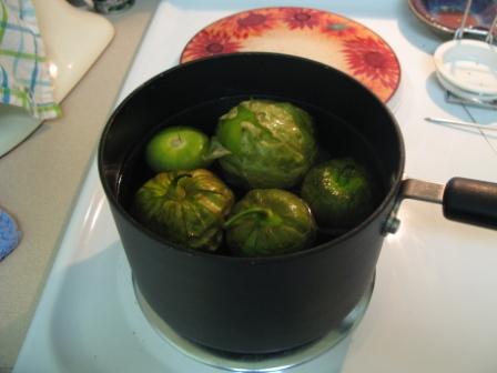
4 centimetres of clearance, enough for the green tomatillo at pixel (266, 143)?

no

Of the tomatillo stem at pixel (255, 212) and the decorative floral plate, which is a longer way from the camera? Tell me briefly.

It would be the decorative floral plate.

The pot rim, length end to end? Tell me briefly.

I'd put the pot rim at 17.7 centimetres.

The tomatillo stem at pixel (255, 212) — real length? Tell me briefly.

3.2 centimetres, roughly.

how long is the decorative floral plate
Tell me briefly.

It comes to about 20.3 centimetres.

